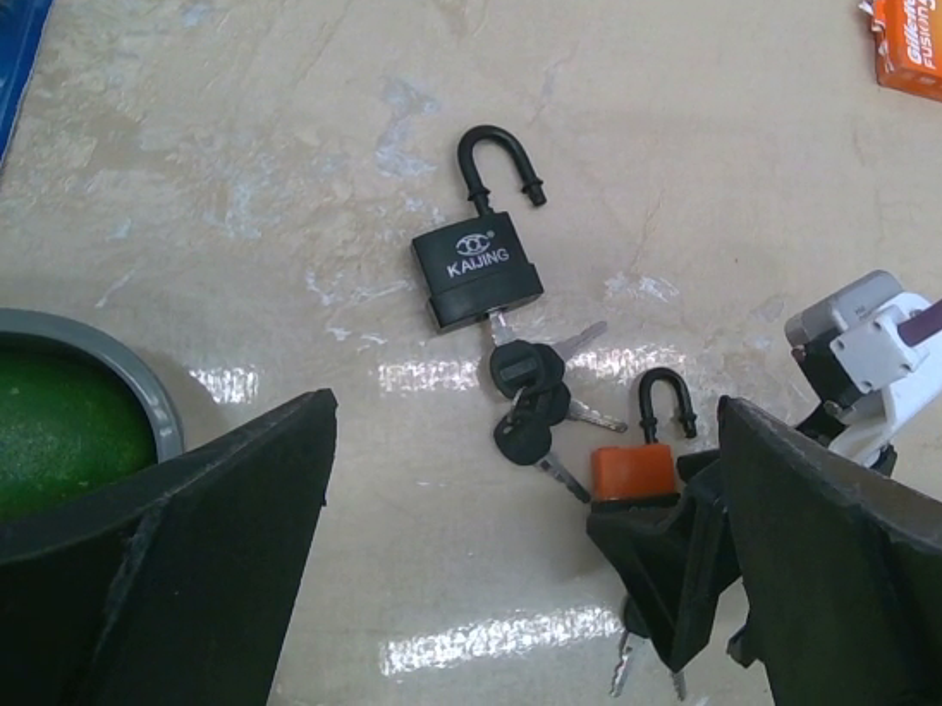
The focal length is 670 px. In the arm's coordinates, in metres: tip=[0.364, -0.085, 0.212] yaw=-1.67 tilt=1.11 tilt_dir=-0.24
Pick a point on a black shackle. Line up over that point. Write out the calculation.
Black shackle: pixel (487, 131)
Spot straight below the gripper: (428, 442)
Error right in the image ~ 0.023 m
Error up in the image ~ 0.165 m
Image right, in the arm's axes = (cos(yaw), sin(yaw)) = (cos(-1.67), sin(-1.67)) = (-0.099, -0.995)
Image up, in the arm's axes = (-sin(yaw), cos(yaw)) = (0.995, -0.099)
Move = error right * image right + error up * image up = 0.023 * (-0.099, -0.995) + 0.165 * (0.995, -0.099) = (0.162, -0.039) m
Target = tip + move = (0.364, -0.085) + (0.162, -0.039) = (0.526, -0.124) m
Length of the move = sqrt(0.162**2 + (-0.039)**2) = 0.167 m
Lined up already (within 0.02 m)? 0.167 >= 0.02, so no
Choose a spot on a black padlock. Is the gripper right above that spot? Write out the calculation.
Black padlock: pixel (475, 267)
Spot straight below the gripper: (428, 442)
Error right in the image ~ 0.016 m
Error up in the image ~ 0.083 m
Image right, in the arm's axes = (cos(yaw), sin(yaw)) = (cos(-1.67), sin(-1.67)) = (-0.099, -0.995)
Image up, in the arm's axes = (-sin(yaw), cos(yaw)) = (0.995, -0.099)
Move = error right * image right + error up * image up = 0.016 * (-0.099, -0.995) + 0.083 * (0.995, -0.099) = (0.081, -0.024) m
Target = tip + move = (0.364, -0.085) + (0.081, -0.024) = (0.445, -0.109) m
Length of the move = sqrt(0.081**2 + (-0.024)**2) = 0.084 m
Lined up (within 0.02 m)? 0.084 >= 0.02, so no
